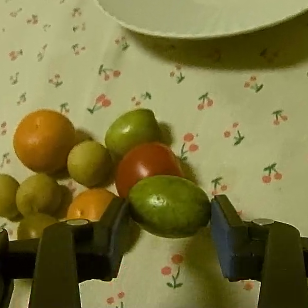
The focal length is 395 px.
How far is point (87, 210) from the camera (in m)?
0.200
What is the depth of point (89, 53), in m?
0.311
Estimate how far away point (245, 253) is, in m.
0.095
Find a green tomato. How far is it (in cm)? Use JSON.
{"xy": [131, 127], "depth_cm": 23.3}
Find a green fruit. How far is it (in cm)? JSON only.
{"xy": [170, 205], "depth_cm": 13.1}
